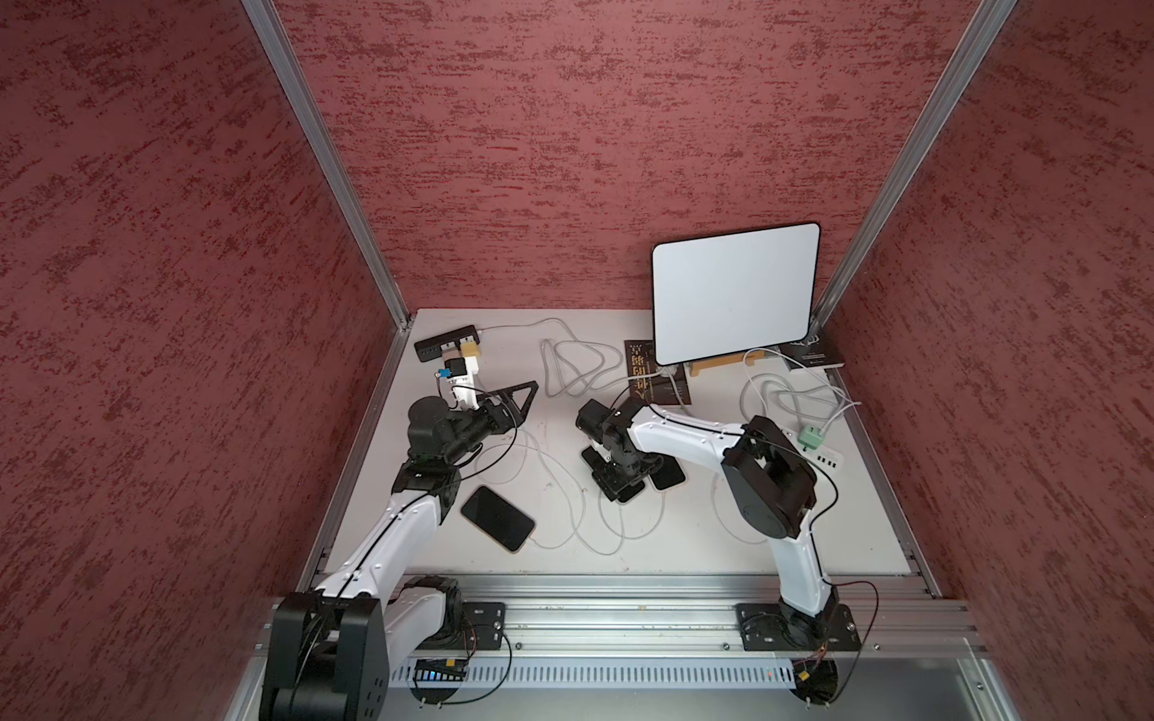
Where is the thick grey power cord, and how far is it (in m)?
(548, 382), 1.094 m
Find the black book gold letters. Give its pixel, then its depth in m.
(667, 387), 1.069 m
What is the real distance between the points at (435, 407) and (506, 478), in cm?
34.5
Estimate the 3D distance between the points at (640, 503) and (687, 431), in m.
0.36
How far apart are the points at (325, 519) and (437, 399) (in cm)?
51.6
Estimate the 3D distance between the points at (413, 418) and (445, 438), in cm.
5.6
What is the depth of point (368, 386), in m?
1.10
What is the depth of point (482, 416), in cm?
71.7
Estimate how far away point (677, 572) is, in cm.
81.4
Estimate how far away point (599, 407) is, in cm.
78.8
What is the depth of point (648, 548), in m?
0.85
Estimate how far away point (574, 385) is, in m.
1.07
